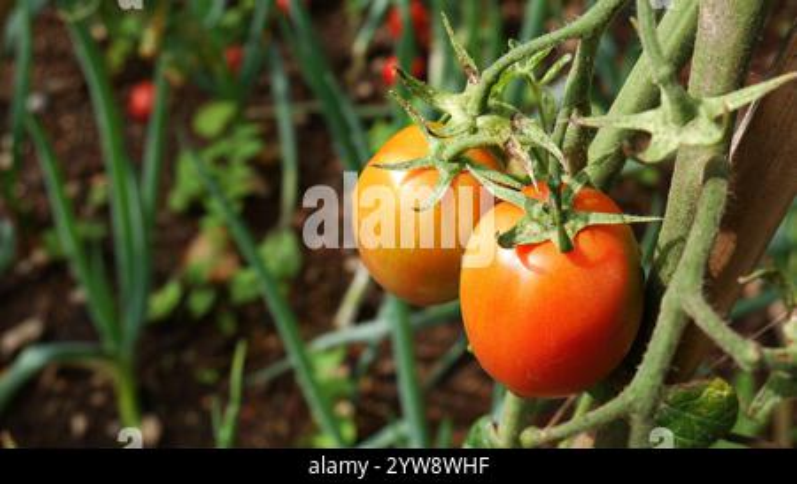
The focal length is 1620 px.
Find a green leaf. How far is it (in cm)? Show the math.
Pixel: (698, 412)
Edge pixels: (657, 424), (737, 399)
Size in the image = √((737 - 657)² + (424 - 399)²) = 84 px
True size ≈ 2.7 cm
Distance from the camera = focal length × true size / size in the image = 1620 × 2.7 / 84 = 52.1 cm
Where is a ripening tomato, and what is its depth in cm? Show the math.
Pixel: (551, 302)
Edge pixels: (489, 373), (622, 226)
Size in the image = √((622 - 489)² + (373 - 226)²) = 198 px
True size ≈ 6.0 cm
Distance from the camera = focal length × true size / size in the image = 1620 × 6.0 / 198 = 49.1 cm
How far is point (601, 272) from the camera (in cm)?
48.4
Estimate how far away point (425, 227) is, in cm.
52.4
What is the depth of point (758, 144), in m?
0.51
